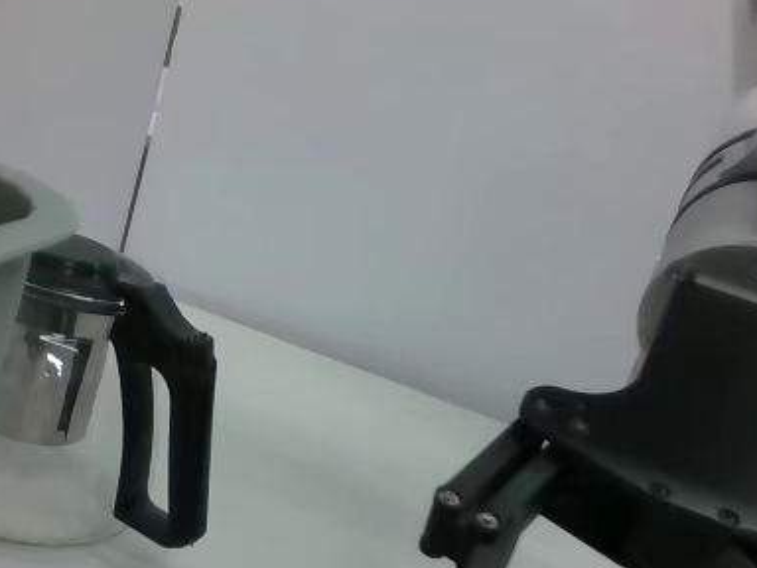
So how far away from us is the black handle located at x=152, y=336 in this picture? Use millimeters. around 477 mm
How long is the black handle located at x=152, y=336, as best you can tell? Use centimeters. around 10.9 cm
